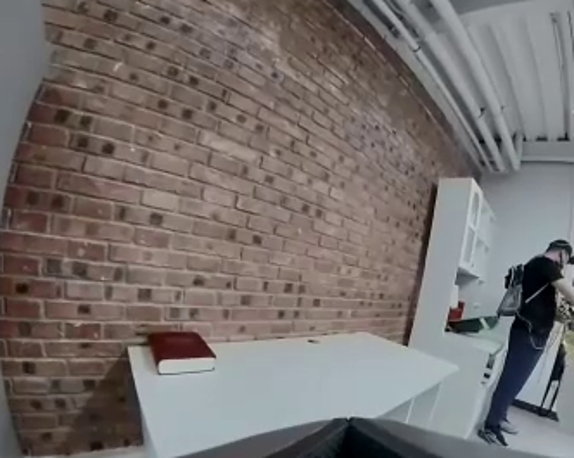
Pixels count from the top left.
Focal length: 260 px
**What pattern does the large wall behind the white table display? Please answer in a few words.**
Rows of reddish-brown bricks

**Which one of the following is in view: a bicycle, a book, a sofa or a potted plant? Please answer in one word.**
Book

**What's the distance between the desk seen at (287,375) and the point at (555,146)?**
about 3.52m

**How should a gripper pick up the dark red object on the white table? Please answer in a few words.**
Grip it firmly, keeping it closed

